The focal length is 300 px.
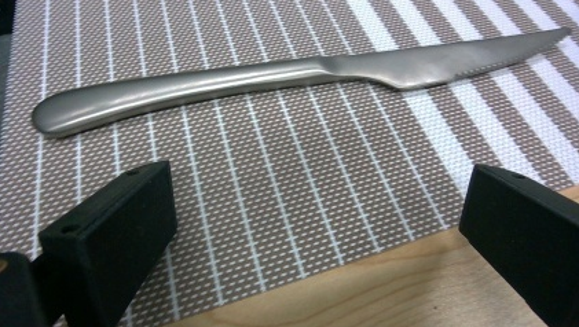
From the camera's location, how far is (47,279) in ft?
0.180

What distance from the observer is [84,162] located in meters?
0.104

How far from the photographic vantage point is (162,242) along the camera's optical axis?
0.257 ft

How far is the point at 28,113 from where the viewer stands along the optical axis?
11.1cm

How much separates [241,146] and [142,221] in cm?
4.8

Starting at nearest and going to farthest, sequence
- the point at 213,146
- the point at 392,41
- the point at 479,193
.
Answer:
the point at 479,193 → the point at 213,146 → the point at 392,41

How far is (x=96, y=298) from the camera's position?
0.188 feet

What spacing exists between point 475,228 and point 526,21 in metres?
0.136

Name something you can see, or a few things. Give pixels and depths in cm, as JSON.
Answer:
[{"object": "striped placemat", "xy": [288, 177], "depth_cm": 10.6}, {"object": "knife", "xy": [274, 77], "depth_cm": 12.0}]

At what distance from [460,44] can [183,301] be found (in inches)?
5.92

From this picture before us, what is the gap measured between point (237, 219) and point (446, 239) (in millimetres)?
70

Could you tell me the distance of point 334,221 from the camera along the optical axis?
0.328 feet

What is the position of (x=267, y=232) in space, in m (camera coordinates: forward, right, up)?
(0.097, -0.007, -0.023)

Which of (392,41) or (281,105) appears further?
(392,41)

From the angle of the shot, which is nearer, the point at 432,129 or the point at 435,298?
the point at 435,298

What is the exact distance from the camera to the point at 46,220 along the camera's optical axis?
95 millimetres

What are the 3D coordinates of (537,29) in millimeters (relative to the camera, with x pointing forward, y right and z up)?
(150, 126, 68)

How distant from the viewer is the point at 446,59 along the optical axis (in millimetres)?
129
